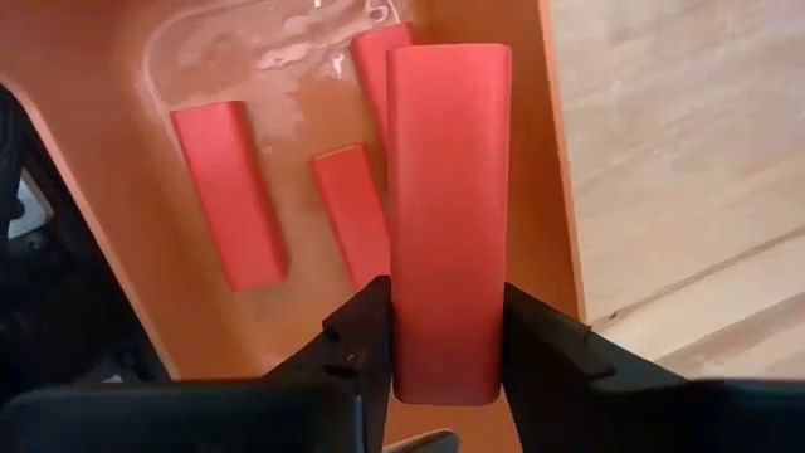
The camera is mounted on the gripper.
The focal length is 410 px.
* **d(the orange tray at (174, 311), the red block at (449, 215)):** 11.5 cm
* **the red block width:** 2.4 cm
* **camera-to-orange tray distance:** 14.4 cm
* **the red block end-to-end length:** 7.4 cm
